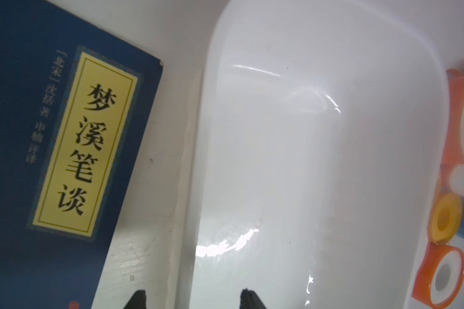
<question>Were the photo reflected across its vertical midline, where would the yellow label at pixel (x=98, y=102) end up, left or right?</question>
<answer>right</answer>
<question>Where should a highlight box go to cover the orange-rimmed roll at pixel (x=440, y=276), right or left?</question>
<answer>right</answer>
<question>After spinning the image a half circle, would the yellow label at pixel (x=98, y=102) lie right or left of centre?</question>
<answer>right</answer>
<question>If this photo were printed on clear film and viewed from the back, would the orange-rimmed roll at pixel (x=440, y=276) be on the right or left of the navy booklet at pixel (x=26, y=93)?</question>
<answer>left</answer>
<question>Suppose someone insists the orange-rimmed roll at pixel (x=440, y=276) is not farther from the camera than the yellow label at pixel (x=98, y=102). Are they right or wrong?</question>
<answer>wrong</answer>
<question>If you set aside whichever of the yellow label at pixel (x=98, y=102) and the orange-rimmed roll at pixel (x=440, y=276) is farther from the camera, is the orange-rimmed roll at pixel (x=440, y=276) what remains?</question>
<answer>no</answer>
